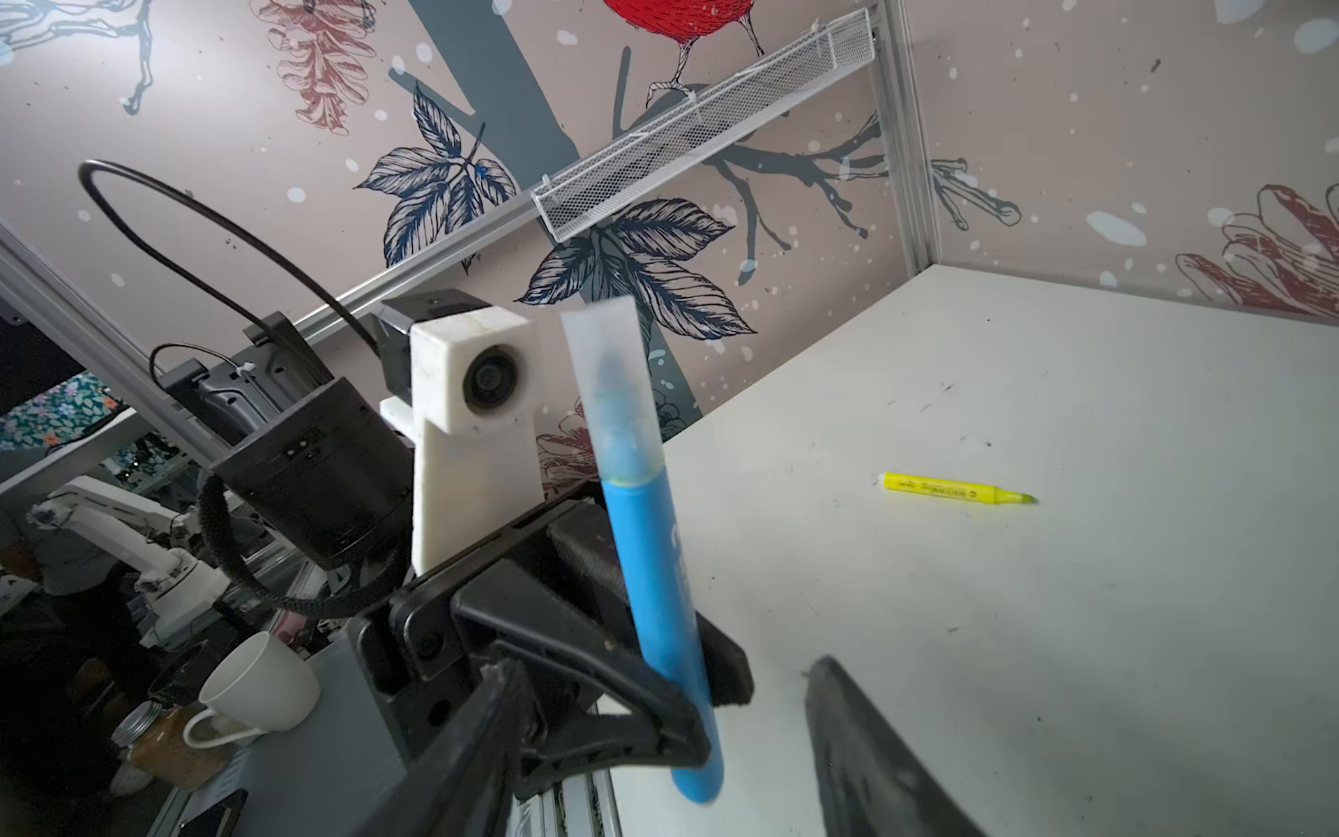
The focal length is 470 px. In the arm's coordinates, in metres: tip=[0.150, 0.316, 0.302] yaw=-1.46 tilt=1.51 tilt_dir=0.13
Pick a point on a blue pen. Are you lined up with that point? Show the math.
Blue pen: pixel (602, 329)
Going straight down, the gripper lands: below the picture
Error right in the picture: about 0.012 m
Error up in the picture: about 0.027 m
Picture right, in the arm's axes = (cos(yaw), sin(yaw)) = (cos(-1.46), sin(-1.46)) = (0.111, -0.994)
Picture up, in the arm's axes = (-sin(yaw), cos(yaw)) = (0.994, 0.111)
Move = error right * picture right + error up * picture up = 0.012 * (0.111, -0.994) + 0.027 * (0.994, 0.111) = (0.028, -0.009) m
Goal = tip + move = (0.150, 0.316) + (0.028, -0.009) = (0.178, 0.307) m
Length of the move = sqrt(0.028^2 + (-0.009)^2) = 0.029 m
Lined up (within 0.02 m)? 0.029 >= 0.02, so no
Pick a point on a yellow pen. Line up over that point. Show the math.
Yellow pen: pixel (909, 483)
Going straight down, the gripper lands: below the picture
Error right in the picture: about 0.145 m
Error up in the picture: about 0.302 m
Picture right, in the arm's axes = (cos(yaw), sin(yaw)) = (cos(-1.46), sin(-1.46)) = (0.111, -0.994)
Picture up, in the arm's axes = (-sin(yaw), cos(yaw)) = (0.994, 0.111)
Move = error right * picture right + error up * picture up = 0.145 * (0.111, -0.994) + 0.302 * (0.994, 0.111) = (0.316, -0.111) m
Goal = tip + move = (0.150, 0.316) + (0.316, -0.111) = (0.466, 0.205) m
Length of the move = sqrt(0.316^2 + (-0.111)^2) = 0.335 m
Already lined up (within 0.02 m)? 0.335 >= 0.02, so no
